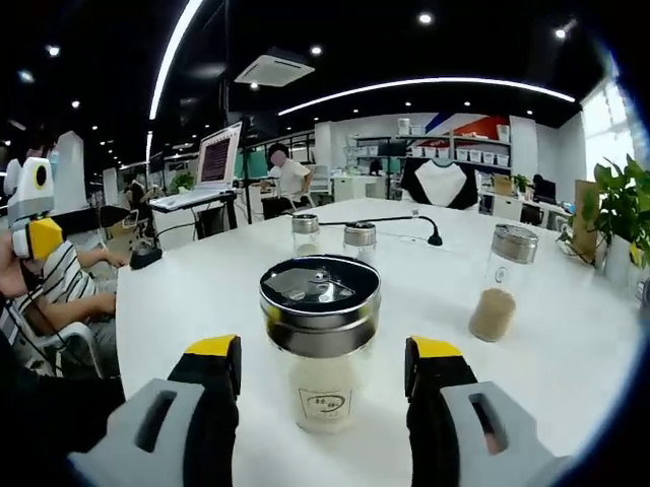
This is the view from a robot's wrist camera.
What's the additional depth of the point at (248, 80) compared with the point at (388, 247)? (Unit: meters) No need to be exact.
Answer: 2.0 meters
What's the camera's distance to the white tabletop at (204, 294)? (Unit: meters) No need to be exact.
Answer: 0.3 meters
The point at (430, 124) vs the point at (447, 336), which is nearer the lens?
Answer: the point at (447, 336)
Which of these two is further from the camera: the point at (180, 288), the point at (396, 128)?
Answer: the point at (396, 128)
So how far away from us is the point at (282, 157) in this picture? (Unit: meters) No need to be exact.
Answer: 2.3 meters
